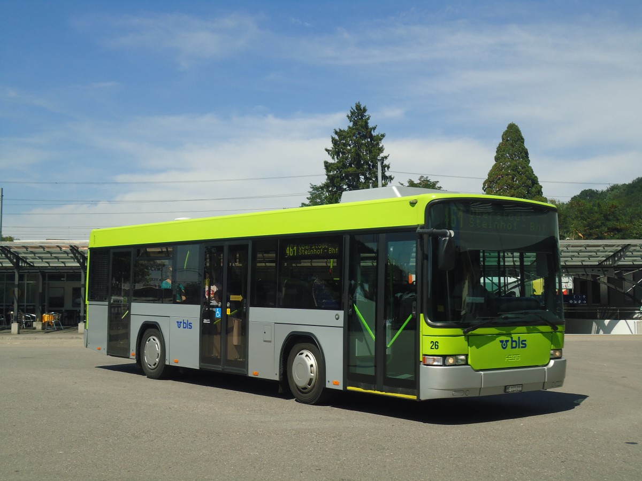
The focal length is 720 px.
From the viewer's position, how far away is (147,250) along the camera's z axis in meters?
14.7

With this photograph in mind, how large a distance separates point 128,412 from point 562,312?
20.5 ft

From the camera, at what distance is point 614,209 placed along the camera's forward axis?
64625mm

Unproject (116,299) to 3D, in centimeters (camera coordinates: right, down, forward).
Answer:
(-441, 127, 1555)

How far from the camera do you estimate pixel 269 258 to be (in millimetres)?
11781

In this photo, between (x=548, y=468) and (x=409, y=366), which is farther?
(x=409, y=366)

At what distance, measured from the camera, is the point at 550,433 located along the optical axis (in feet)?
27.8

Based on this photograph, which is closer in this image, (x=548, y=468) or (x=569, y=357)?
(x=548, y=468)

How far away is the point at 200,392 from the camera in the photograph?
493 inches

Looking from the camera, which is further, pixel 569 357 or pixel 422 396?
pixel 569 357

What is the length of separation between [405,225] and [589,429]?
11.1ft

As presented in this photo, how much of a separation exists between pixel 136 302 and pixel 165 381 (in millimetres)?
1799

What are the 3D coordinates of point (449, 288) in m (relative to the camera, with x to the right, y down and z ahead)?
(1.61, 0.60, 9.05)

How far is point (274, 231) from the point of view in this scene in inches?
463

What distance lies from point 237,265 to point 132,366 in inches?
258

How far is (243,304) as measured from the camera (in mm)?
12180

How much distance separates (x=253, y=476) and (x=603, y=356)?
648 inches

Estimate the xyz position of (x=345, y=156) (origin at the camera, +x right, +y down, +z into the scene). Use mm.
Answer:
(2191, -7375, 63406)

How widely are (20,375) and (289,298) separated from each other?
686 cm

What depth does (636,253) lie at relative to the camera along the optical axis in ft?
105

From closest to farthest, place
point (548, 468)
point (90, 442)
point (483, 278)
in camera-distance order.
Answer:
point (548, 468)
point (90, 442)
point (483, 278)

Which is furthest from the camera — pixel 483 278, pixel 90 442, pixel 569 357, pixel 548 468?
pixel 569 357

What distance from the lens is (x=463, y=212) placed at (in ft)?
30.7
